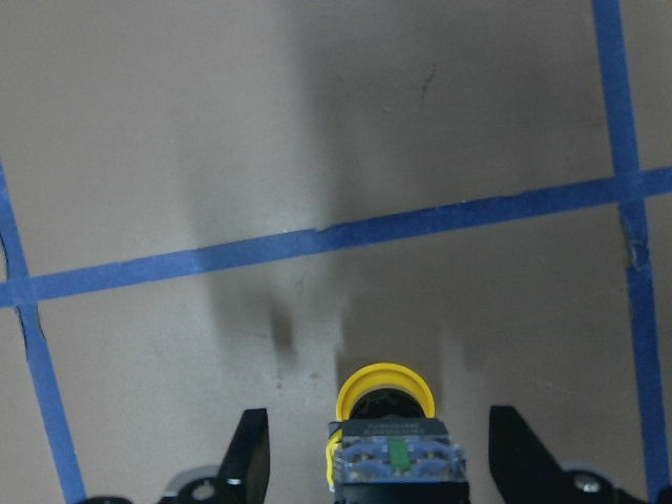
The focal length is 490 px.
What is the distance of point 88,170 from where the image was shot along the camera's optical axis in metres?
0.19

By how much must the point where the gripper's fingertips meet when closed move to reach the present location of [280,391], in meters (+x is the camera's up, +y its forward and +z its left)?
(0.002, 0.038, 0.036)

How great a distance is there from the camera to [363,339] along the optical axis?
0.641 ft

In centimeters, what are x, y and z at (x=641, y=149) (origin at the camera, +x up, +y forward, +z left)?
(4.0, 18.5, -11.5)

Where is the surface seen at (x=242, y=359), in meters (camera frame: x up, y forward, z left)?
(-0.043, 0.197, 0.039)

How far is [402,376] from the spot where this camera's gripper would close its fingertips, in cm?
3.3

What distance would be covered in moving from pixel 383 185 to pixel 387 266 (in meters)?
0.03

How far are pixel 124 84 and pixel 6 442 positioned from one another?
15.5 centimetres

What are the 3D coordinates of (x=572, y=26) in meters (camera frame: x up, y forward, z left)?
(0.084, 0.180, -0.087)

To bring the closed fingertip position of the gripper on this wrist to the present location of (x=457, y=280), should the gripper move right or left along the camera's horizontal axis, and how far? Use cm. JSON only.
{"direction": "right", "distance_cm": 3.4}

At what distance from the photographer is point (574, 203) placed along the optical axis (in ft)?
0.62

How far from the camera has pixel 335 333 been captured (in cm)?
19.5

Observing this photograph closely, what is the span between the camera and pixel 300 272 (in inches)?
7.57

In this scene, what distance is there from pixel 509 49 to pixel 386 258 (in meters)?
0.09

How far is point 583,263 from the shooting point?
191 mm

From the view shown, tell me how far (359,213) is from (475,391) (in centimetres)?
8.6

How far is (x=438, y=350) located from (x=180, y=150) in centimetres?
12.8

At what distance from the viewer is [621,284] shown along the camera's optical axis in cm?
19.2

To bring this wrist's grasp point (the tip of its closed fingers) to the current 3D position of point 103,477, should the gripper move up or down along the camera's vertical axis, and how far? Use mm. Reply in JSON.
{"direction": "down", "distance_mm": 36}

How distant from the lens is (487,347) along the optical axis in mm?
195

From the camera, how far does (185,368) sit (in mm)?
197

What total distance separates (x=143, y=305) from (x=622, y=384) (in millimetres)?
196
